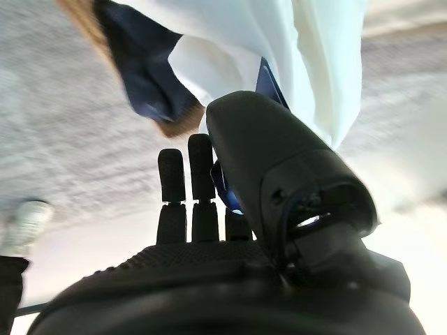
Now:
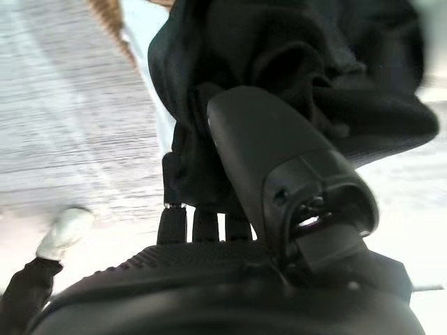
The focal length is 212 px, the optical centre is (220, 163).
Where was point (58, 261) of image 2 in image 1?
[23, 257]
